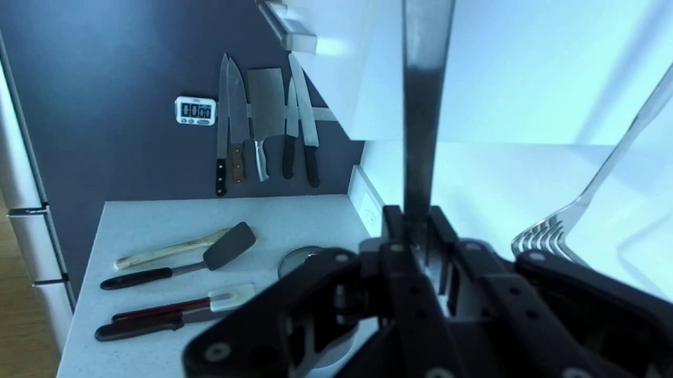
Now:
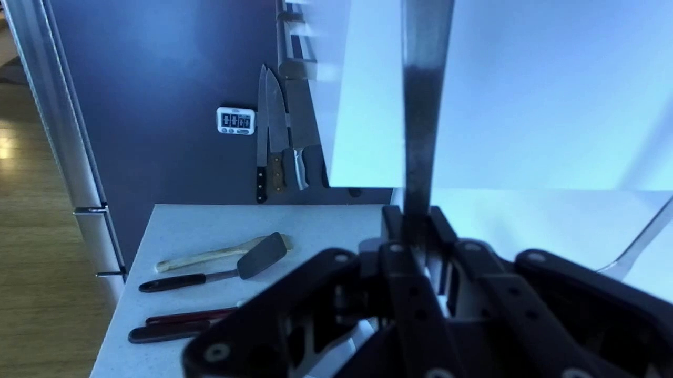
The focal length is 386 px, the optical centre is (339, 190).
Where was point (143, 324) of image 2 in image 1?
[109, 322]
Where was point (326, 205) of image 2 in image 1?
[286, 196]
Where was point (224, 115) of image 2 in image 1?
[183, 105]
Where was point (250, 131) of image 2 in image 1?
[211, 121]
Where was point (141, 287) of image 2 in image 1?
[102, 285]
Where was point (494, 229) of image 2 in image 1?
[456, 202]
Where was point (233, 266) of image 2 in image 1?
[200, 259]
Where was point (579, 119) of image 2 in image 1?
[550, 80]
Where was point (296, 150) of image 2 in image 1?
[257, 141]
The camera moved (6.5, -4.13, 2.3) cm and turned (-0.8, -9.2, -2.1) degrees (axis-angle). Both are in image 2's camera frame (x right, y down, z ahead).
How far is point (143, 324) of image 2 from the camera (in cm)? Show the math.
Match in image 1: (109, 322)
Lens distortion: small
Without the rotation = (109, 322) rotated by (0.8, 9.2, 2.1) degrees = (183, 299)
Shift in x = 183 - 143 = 40 px
Pixels from centre = 183 - 339 = -156 px
Depth = (focal length × move right - pixels from centre × move ahead) / shift = (386 × 6.5 - (-156) × 2.3) / 40 = (2509 - (-358.8)) / 40 = 2867.8 / 40 = 71.7 cm
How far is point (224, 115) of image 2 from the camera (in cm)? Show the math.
Match in image 1: (183, 105)
Lens distortion: small
Without the rotation = (183, 105) rotated by (0.8, 9.2, 2.1) degrees = (254, 99)
Shift in x = 254 - 224 = 30 px
Pixels from centre = 254 - 339 = -85 px
Depth = (focal length × move right - pixels from centre × move ahead) / shift = (386 × 6.5 - (-85) × 2.3) / 30 = (2509 - (-195.5)) / 30 = 2704.5 / 30 = 90.2 cm
